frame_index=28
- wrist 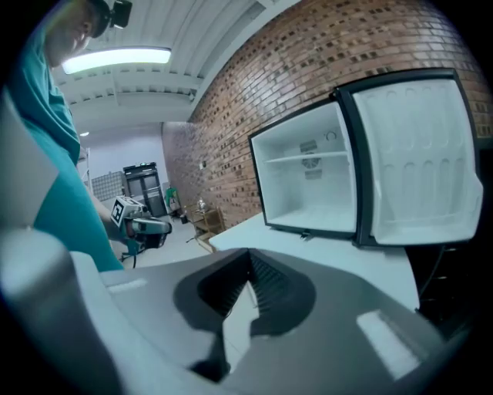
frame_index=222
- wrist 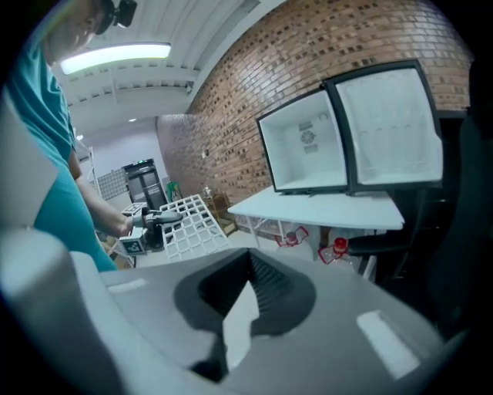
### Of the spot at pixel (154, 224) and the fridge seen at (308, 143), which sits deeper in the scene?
The fridge seen at (308, 143).

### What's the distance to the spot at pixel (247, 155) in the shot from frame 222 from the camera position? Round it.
Close to 122 cm.

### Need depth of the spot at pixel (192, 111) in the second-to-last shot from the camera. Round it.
174 cm.

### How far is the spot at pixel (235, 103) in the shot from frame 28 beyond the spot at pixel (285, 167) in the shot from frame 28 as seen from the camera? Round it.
Something like 36 cm.

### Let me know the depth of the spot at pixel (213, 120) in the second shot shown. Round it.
I'd say 142 cm.

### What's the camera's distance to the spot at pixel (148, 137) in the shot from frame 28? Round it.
The camera is 418 cm from the spot at pixel (148, 137) in the shot from frame 28.

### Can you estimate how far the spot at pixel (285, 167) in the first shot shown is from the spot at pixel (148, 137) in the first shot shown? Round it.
Best guess: 658 cm.

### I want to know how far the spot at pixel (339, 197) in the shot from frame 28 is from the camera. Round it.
Around 45 cm.

